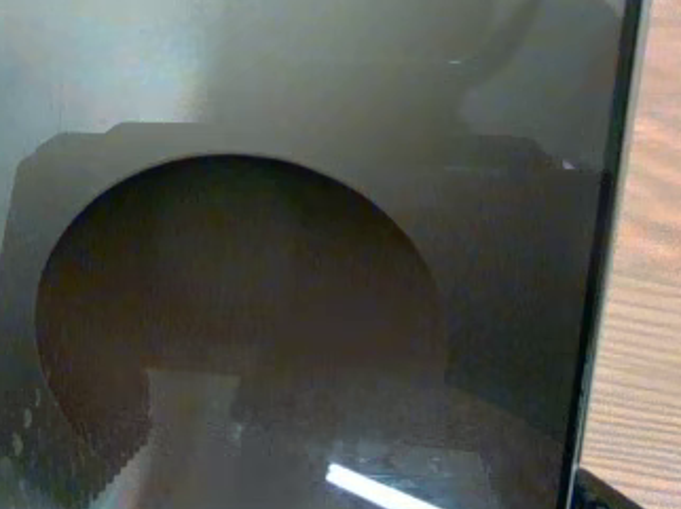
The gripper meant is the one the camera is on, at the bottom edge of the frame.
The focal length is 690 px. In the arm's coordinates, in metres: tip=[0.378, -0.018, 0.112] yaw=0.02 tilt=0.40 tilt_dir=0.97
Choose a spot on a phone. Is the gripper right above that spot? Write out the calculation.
Phone: pixel (229, 104)
Spot straight below the gripper: (273, 505)
Gap right in the image: about -0.008 m
Gap up in the image: about 0.052 m
Image right, in the arm's axes = (cos(yaw), sin(yaw)) = (cos(0.02), sin(0.02)) = (1.000, 0.020)
Image up, in the arm's axes = (-sin(yaw), cos(yaw)) = (-0.020, 1.000)
Move = gap right * image right + gap up * image up = -0.008 * (1.000, 0.020) + 0.052 * (-0.020, 1.000) = (-0.009, 0.052) m
Target = tip + move = (0.378, -0.018) + (-0.009, 0.052) = (0.369, 0.034) m
Distance to move = sqrt((-0.009)^2 + 0.052^2) = 0.053 m
Lined up (within 0.02 m)? 0.053 >= 0.02, so no
